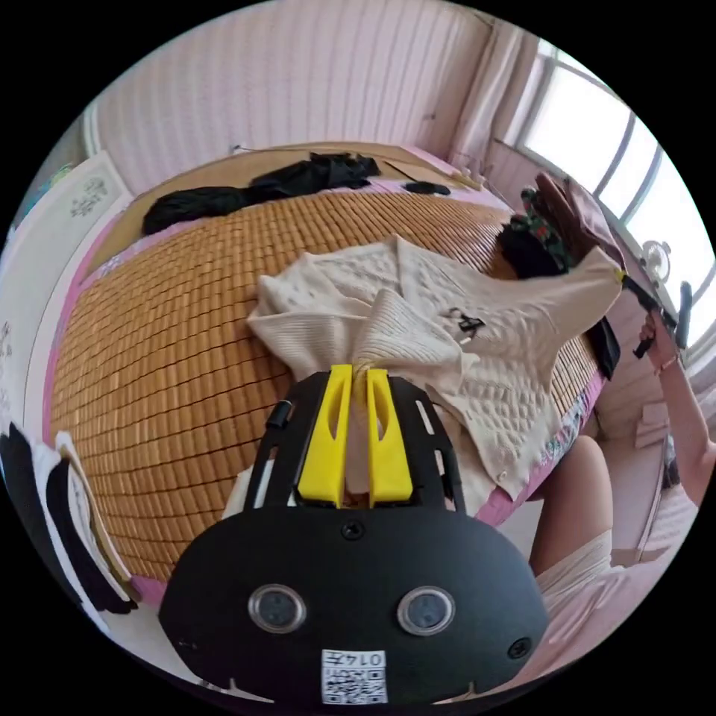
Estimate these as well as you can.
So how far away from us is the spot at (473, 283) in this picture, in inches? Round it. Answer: About 21 in
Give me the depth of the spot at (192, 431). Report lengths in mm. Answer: About 297 mm
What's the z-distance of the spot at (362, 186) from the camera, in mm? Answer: About 748 mm
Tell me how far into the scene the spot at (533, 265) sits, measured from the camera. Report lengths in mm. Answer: About 574 mm
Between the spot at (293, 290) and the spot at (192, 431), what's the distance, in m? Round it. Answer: About 0.35 m
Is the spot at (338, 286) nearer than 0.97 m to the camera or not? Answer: Yes
